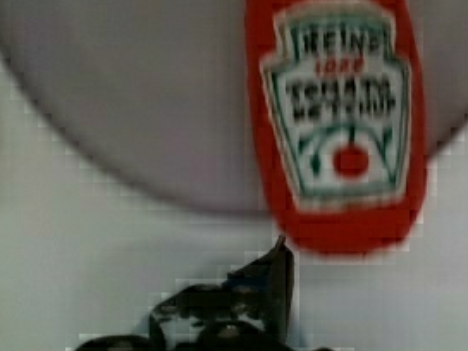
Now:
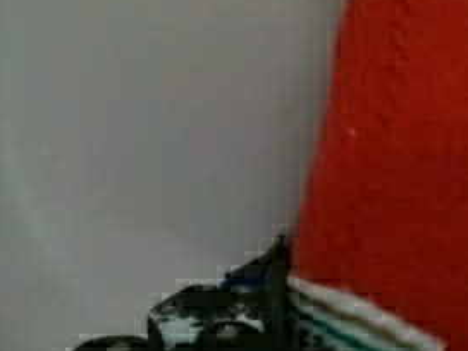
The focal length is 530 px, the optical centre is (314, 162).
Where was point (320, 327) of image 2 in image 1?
out of view
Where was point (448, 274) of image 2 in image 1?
out of view
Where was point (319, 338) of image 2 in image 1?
out of view
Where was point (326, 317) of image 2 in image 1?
out of view
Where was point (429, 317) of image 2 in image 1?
out of view
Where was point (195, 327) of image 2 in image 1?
on the gripper
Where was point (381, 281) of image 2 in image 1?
out of view
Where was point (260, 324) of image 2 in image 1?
on the gripper
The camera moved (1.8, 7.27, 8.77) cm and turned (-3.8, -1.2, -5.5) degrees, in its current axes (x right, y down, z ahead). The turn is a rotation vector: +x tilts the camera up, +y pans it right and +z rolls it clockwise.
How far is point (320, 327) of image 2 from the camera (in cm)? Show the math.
Same point in image 1: out of view, so can't triangulate
Estimated depth ≈ 13.4 cm
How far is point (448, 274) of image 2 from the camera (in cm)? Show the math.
Same point in image 1: out of view, so can't triangulate
Estimated depth ≈ 13.7 cm
